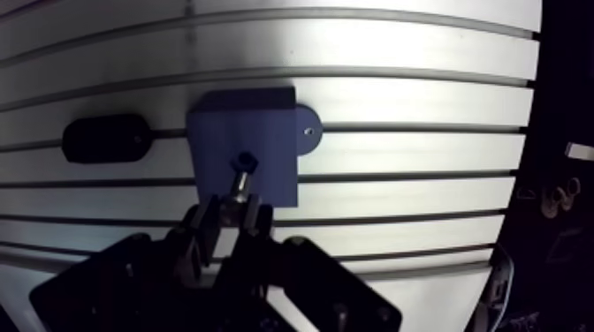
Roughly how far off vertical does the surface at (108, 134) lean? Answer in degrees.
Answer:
72
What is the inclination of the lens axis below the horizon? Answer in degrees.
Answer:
65
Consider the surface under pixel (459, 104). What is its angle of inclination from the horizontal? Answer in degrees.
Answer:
0
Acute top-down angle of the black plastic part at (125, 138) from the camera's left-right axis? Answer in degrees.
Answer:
1
